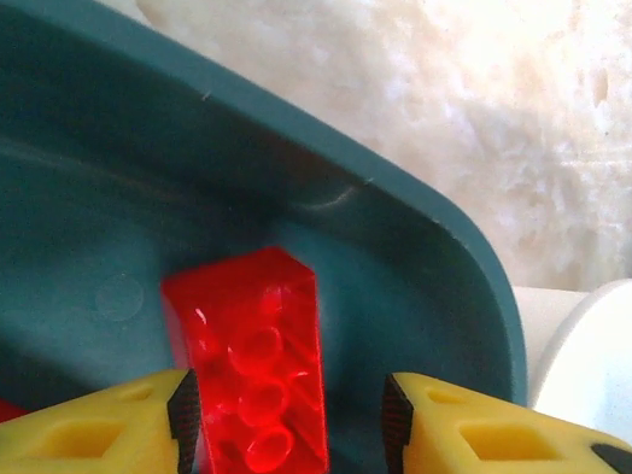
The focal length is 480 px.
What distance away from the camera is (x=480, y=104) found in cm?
19.3

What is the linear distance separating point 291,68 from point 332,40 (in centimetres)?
1.9

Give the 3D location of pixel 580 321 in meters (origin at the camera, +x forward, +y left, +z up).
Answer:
(0.123, -0.066, -0.021)

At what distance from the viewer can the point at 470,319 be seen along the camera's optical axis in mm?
110

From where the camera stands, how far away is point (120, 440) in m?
0.064

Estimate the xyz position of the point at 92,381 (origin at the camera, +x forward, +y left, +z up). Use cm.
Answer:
(11.9, 5.7, -3.7)

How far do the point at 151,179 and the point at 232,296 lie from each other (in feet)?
0.121

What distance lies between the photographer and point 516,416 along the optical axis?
7.4cm

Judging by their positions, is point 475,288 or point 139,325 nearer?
point 475,288

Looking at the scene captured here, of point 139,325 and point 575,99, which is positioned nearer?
point 139,325

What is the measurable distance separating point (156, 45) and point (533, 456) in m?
0.078

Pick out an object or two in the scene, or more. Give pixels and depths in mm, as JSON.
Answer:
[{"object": "dark teal tray", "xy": [54, 205], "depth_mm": 111}]

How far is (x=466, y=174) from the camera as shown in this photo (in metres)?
0.191

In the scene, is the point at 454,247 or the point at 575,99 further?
the point at 575,99

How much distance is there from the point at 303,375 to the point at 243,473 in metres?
0.028

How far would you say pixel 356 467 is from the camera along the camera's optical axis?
0.460 ft

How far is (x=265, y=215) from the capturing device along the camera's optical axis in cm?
13.2

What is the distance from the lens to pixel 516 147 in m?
0.207
